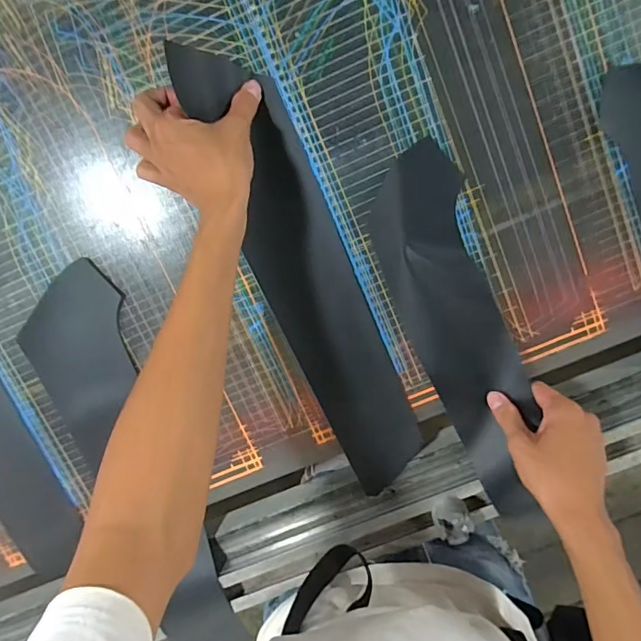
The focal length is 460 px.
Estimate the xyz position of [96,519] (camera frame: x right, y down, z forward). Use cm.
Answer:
(-13.3, 11.8, 27.4)

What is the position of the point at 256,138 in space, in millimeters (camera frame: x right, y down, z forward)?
(-61, -174, 441)

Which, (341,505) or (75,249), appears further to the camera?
(341,505)

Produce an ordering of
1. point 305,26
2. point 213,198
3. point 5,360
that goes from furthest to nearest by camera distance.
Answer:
point 5,360, point 305,26, point 213,198

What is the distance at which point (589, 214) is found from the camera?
0.455 m

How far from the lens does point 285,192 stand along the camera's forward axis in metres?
0.455

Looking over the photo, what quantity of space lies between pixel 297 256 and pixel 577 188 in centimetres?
28.1

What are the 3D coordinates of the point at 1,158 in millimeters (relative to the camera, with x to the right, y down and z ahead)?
(-318, -161, 462)

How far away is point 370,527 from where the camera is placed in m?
0.496

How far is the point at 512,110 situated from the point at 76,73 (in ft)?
1.371

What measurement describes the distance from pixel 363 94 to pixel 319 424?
0.337m

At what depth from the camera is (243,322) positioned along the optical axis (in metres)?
0.484

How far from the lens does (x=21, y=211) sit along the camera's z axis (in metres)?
0.469

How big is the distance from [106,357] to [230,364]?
0.430ft

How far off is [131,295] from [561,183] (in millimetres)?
445

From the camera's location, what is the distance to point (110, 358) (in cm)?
49.0

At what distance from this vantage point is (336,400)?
0.493 m

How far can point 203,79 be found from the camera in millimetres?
397

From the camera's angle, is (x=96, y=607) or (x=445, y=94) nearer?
(x=96, y=607)

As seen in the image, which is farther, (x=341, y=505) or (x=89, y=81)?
(x=341, y=505)

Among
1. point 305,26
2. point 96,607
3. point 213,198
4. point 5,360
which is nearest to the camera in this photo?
point 96,607

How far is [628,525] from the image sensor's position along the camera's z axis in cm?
162.5

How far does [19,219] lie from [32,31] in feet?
0.585
